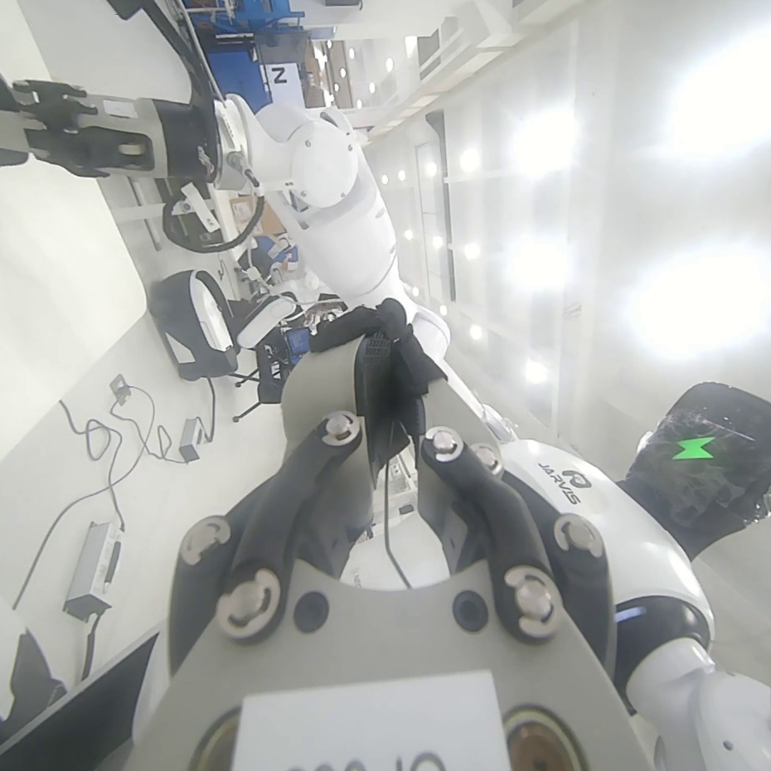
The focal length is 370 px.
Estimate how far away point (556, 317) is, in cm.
509.7
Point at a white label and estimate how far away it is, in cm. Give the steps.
Pixel: (369, 730)
Opposite edges: (236, 729), (502, 729)
Size in pixels = 502 − 236 = 266 px
Real size ≈ 3.4 cm
Depth = focal length × real size / size in pixels = 370 × 3.4 / 266 = 4.7 cm
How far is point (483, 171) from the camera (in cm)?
584.7
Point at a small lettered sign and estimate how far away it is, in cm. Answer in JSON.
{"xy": [282, 74], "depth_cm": 547.8}
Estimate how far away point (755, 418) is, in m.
0.516
